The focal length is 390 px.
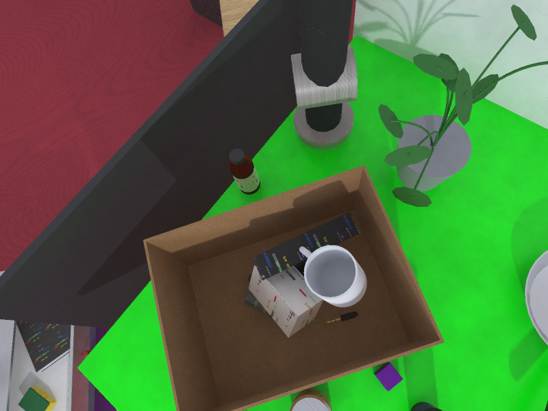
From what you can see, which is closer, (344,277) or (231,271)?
(344,277)

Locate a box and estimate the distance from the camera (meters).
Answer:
(286, 299), 0.672 meters

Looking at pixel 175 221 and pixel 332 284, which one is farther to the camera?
pixel 175 221

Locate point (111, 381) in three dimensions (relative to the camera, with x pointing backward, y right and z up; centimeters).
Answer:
(-80.4, -33.5, -36.4)

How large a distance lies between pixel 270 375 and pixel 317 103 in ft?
1.799

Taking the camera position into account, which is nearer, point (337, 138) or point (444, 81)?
point (444, 81)

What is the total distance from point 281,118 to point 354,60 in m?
0.645

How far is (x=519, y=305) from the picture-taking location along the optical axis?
761 millimetres

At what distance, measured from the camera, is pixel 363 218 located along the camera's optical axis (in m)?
0.794

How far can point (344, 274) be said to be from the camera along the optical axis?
675 millimetres

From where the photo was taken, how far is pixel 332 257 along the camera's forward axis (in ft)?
2.190

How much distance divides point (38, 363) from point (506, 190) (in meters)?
1.479

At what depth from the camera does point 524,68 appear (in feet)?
1.677

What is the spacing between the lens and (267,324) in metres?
0.803

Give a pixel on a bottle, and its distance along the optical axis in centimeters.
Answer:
(244, 172), 80.5 centimeters

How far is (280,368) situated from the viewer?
771mm

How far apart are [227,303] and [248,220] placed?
216 millimetres

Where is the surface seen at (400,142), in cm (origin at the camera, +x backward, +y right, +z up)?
(-77.3, 25.2, 12.6)

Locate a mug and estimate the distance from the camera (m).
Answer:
(334, 275), 0.680 m

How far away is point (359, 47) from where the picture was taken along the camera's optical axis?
3.326 feet

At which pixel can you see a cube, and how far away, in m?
(388, 376), 0.715 m
